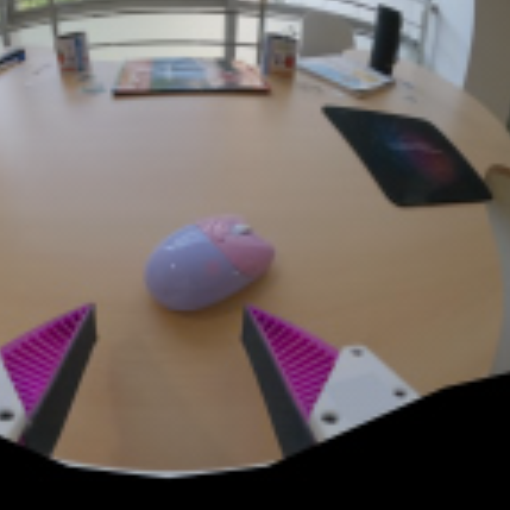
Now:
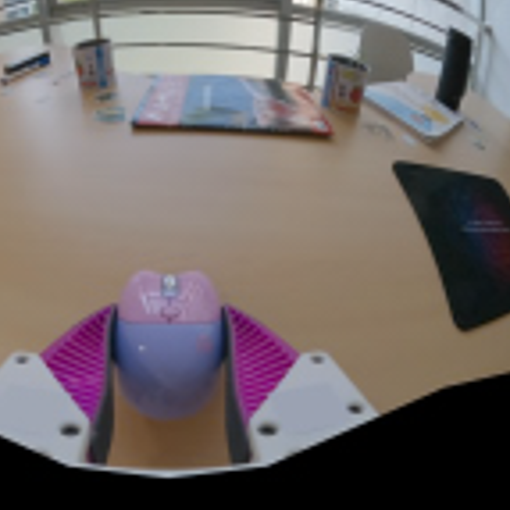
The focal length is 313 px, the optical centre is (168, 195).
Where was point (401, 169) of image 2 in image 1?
[329, 110]
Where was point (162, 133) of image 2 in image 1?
[137, 97]
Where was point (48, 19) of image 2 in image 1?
[7, 26]
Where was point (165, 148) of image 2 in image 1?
[142, 106]
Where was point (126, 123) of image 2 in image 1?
[107, 92]
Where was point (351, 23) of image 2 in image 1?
[294, 12]
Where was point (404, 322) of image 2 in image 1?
[343, 197]
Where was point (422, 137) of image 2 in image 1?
[350, 91]
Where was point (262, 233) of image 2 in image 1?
[222, 149]
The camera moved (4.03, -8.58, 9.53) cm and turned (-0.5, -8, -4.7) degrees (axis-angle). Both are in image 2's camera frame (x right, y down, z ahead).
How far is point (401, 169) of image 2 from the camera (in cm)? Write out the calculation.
Same point in image 1: (329, 110)
Lens distortion: too large to triangulate
Estimated depth ≈ 32.0 cm
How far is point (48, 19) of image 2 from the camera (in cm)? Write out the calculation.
Same point in image 1: (7, 26)
Lens distortion: too large to triangulate
Estimated depth ≈ 174.9 cm
